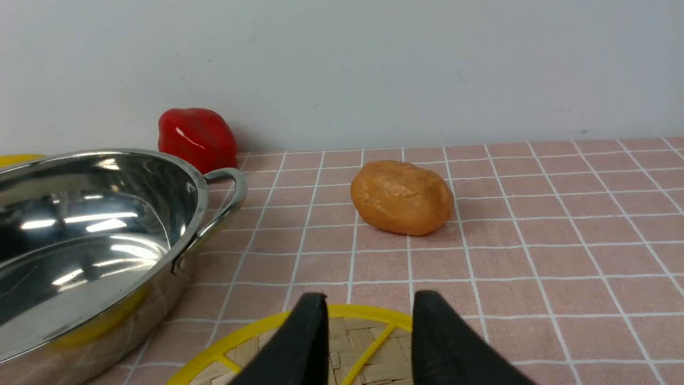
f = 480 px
What distance separates the lid at pixel <347, 331> from the point at <372, 119>? 0.32 metres
how far is the point at <206, 166> from the point at <409, 45> in real life 0.26 metres
Give me the depth of the lid at pixel <347, 331>. 0.31 metres
Distance between the point at <358, 237> and the point at <544, 366> please 0.19 metres
which is nearer, the point at <61, 259> or the point at <206, 166> The point at <61, 259>
